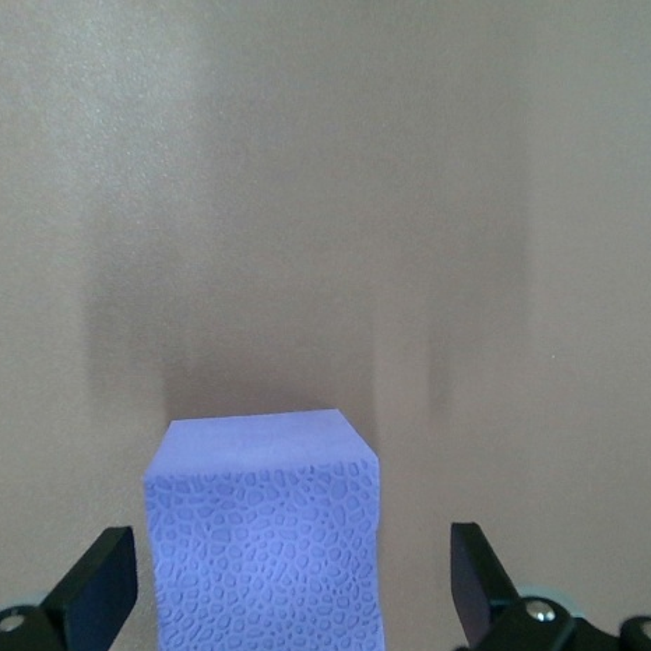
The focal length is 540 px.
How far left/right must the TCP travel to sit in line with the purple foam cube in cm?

Left by 0.6 centimeters

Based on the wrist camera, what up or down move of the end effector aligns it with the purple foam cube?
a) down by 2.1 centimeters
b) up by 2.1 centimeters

b) up by 2.1 centimeters

